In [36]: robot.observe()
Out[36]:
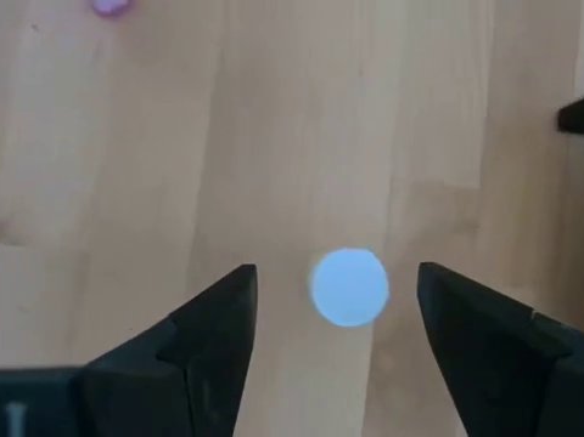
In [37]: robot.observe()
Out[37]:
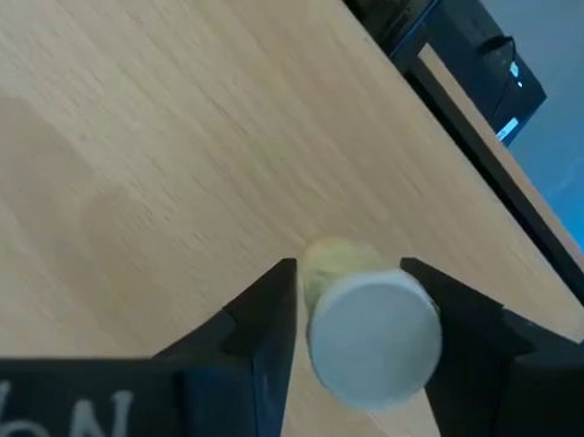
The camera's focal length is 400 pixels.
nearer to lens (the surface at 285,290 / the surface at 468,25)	surface at 285,290
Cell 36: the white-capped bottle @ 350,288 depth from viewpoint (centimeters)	13.4
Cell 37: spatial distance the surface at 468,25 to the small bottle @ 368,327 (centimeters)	60.1
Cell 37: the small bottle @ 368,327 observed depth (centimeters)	7.3
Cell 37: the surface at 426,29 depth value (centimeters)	14.7
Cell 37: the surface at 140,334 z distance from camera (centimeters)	13.0
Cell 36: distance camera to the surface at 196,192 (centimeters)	19.5
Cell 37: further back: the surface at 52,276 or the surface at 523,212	surface at 523,212
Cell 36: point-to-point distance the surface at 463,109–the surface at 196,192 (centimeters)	14.2
